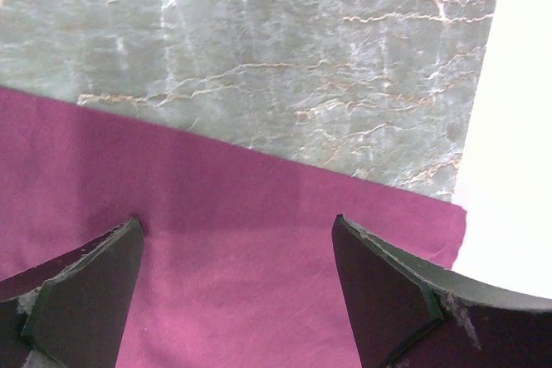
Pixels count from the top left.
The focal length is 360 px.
how far left or right do the fingers have to go to be in line with the cloth at (23, 169)
In cm, please. Use signs: + is right.
-7.8
